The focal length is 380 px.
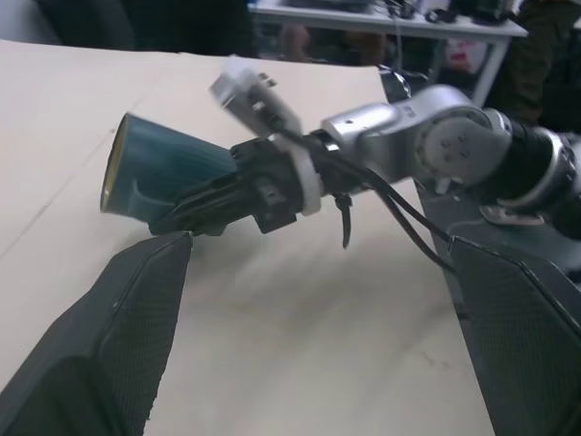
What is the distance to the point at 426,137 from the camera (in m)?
0.257

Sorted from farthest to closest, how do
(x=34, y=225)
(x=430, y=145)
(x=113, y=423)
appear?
1. (x=34, y=225)
2. (x=430, y=145)
3. (x=113, y=423)

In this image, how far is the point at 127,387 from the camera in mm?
65

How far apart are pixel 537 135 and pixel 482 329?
252 millimetres

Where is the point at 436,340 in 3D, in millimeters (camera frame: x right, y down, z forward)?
(110, 93, 282)

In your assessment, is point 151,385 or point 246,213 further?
point 246,213

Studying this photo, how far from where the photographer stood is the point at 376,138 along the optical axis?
258 millimetres

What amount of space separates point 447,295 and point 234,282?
180 mm

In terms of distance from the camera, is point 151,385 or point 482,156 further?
point 482,156

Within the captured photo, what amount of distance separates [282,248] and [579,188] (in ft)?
0.774

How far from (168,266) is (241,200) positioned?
0.592 feet

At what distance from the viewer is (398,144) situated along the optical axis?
0.262 metres

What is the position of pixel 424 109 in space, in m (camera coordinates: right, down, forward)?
(0.093, -0.075, 0.261)

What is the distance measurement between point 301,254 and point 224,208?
0.099 meters

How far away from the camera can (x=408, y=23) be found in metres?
1.144

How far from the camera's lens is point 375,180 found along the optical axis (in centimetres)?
27.1

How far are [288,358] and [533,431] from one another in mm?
212

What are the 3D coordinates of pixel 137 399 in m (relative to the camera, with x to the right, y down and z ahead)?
(-0.028, 0.034, 0.069)

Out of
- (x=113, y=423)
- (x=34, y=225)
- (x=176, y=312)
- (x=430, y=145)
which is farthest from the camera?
(x=34, y=225)

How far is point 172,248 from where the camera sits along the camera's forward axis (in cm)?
8.8

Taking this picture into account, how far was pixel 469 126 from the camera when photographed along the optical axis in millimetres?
253

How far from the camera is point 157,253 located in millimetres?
80

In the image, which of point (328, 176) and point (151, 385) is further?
point (328, 176)
